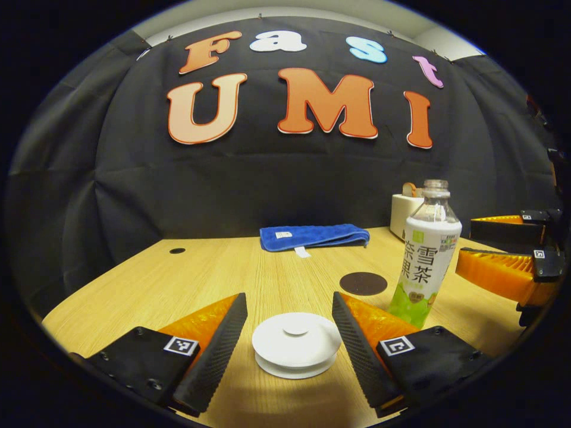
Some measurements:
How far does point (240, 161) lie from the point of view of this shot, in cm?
roughly 61.0 cm
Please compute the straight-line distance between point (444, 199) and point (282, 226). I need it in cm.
roughly 58.8 cm
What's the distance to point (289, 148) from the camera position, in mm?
roughly 605 mm
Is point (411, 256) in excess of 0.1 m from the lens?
yes
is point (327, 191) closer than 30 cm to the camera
no
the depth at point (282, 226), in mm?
roughly 696 mm
